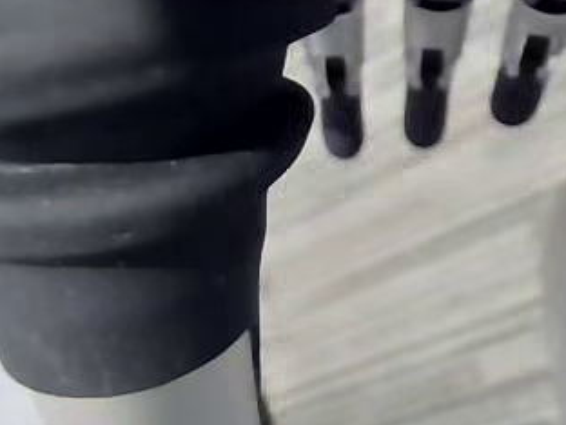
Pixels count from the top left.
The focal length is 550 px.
How far is the surface at [131, 84] from where the picture was taken? Report lengths in meters. Digits only. Answer: 0.055
how far away is the surface at [84, 217] from the camera in this shot
Report lengths in meters. Digits only. Answer: 0.069
Checking: how far is the surface at [109, 149] from the surface at [238, 404]? Report lengths in meters. Digits only. Answer: 0.053
Distance of the surface at [530, 373] from the lens? Report lengths in meters. Digits only. Answer: 0.535
Which of these two is further from the camera: the surface at [109, 149], the surface at [238, 404]? Answer: surface at [238, 404]
How far is the surface at [269, 393] from where the picture was taken? Report lengths in meters. Digits only. Answer: 0.716
Distance of the surface at [151, 180] from the lens? Report lengths in meters. Digits only. Answer: 0.066
What's the straight distance from the surface at [530, 373] over to the surface at [131, 84]? Report lengths in meters. Digits only. Answer: 0.576
